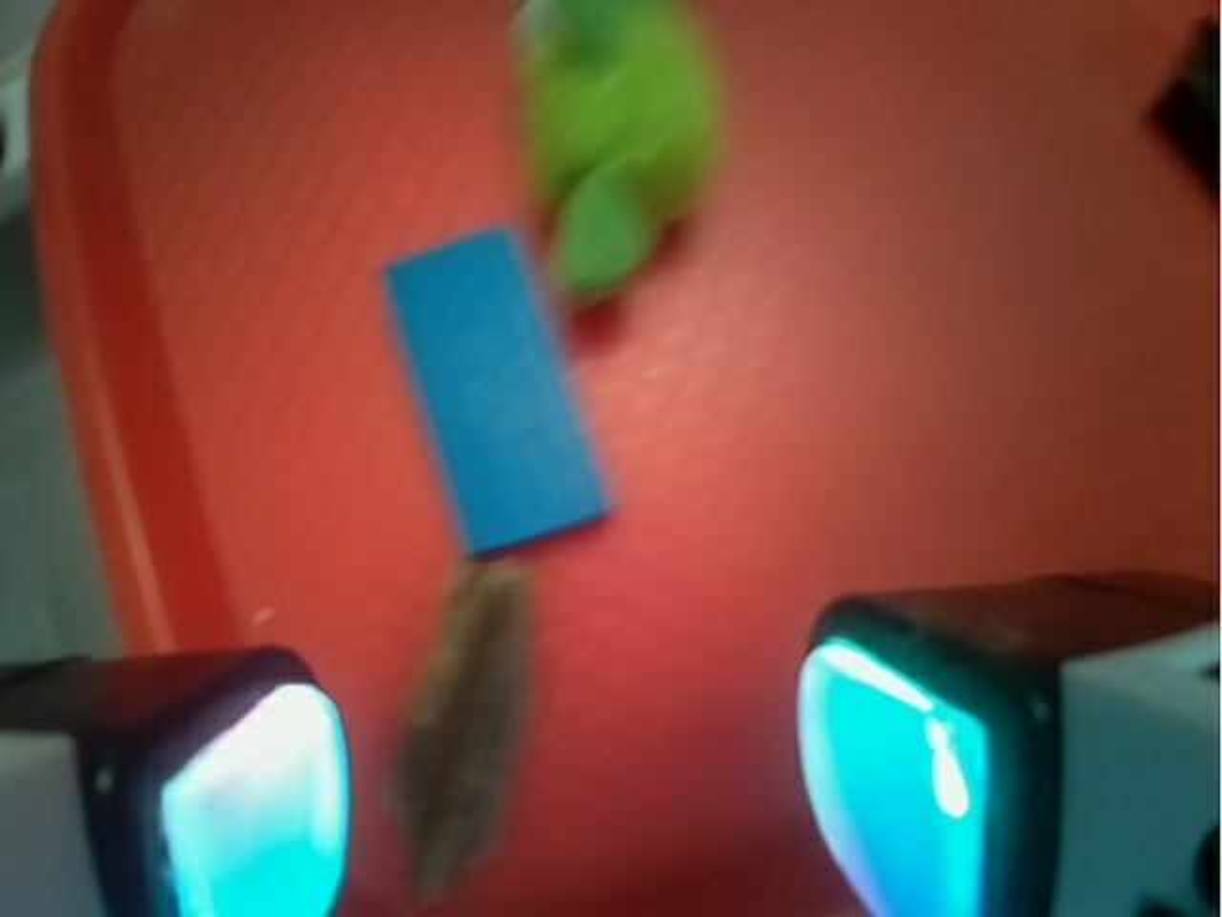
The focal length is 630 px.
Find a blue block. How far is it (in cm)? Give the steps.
Position in the image: (485, 362)
Edge pixels: (447, 246), (540, 535)
Size in the image = sqrt((540 - 447)^2 + (535 - 246)^2) = 304 px
True size: about 6.1 cm
Depth = focal length * true size / size in the image = 630 * 6.1 / 304 = 12.6 cm
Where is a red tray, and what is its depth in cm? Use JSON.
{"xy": [919, 358], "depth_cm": 13.4}
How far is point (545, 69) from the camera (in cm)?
11.2
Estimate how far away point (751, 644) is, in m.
0.128
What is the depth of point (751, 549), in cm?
13.1
